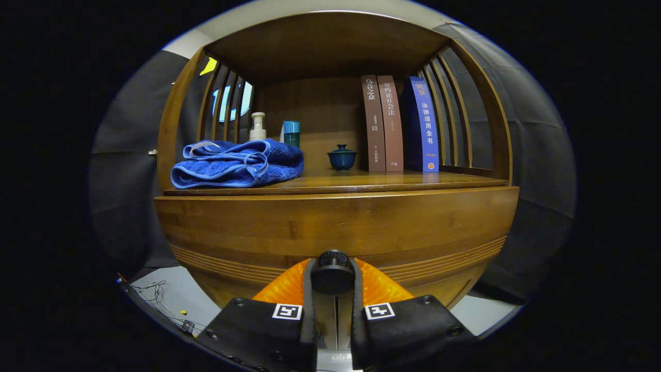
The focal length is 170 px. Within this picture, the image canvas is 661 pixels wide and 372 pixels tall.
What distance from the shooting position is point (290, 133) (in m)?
0.352

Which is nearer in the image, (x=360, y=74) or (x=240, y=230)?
(x=240, y=230)

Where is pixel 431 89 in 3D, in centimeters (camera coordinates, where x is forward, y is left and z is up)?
(30.0, -25.2, 30.8)

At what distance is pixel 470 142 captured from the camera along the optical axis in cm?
23.3

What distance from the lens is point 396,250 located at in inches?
6.10

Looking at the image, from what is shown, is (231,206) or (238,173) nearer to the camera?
(231,206)

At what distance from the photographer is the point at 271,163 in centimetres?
21.3

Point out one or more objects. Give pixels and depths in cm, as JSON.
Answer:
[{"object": "folded blue towel", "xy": [237, 163], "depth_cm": 17.3}]

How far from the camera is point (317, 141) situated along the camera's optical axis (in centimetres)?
47.4

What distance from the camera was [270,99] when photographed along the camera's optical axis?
0.446m

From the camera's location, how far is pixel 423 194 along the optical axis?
14.5 cm

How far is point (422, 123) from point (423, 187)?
229mm

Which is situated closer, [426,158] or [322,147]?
[426,158]

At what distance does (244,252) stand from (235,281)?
6.1 centimetres

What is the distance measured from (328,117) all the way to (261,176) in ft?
1.249

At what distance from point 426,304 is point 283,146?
250 millimetres

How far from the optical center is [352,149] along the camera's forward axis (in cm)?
47.7

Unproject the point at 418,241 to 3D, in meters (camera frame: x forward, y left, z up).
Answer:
(0.153, -0.087, -0.058)
